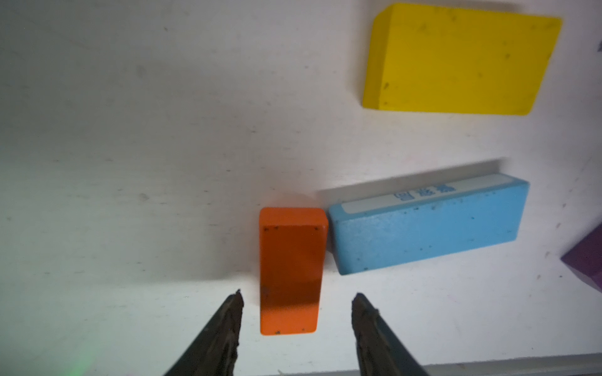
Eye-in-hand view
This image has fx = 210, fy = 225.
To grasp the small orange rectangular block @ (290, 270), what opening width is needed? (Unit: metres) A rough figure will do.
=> 0.03 m.
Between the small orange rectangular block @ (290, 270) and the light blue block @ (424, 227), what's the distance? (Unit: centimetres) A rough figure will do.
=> 6 cm.
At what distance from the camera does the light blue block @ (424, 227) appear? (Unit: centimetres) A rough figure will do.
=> 10 cm.
